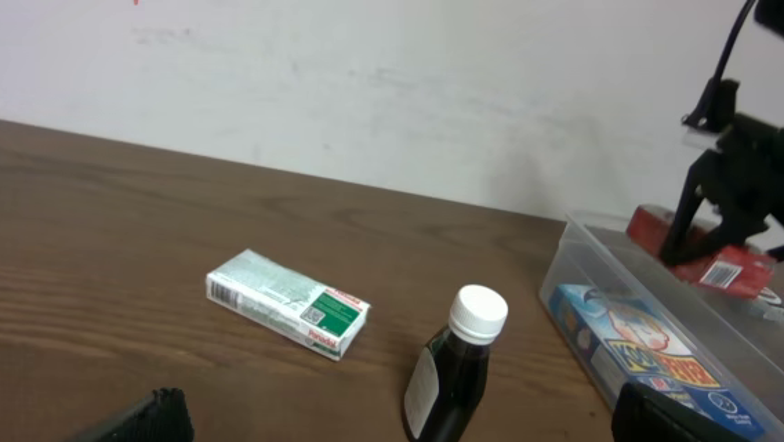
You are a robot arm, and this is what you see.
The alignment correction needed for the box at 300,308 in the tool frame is 7 centimeters left and 12 centimeters down.
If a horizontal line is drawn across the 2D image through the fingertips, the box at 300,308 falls above it.
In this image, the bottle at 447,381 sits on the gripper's right.
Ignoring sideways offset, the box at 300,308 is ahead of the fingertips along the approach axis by 21 centimeters.
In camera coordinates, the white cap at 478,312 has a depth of 24 centimeters.
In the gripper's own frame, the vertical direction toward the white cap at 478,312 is down.
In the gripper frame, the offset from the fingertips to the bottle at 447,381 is 3 centimeters right, 11 centimeters down and 13 centimeters forward.
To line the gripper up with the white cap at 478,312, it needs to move 5 centimeters right.
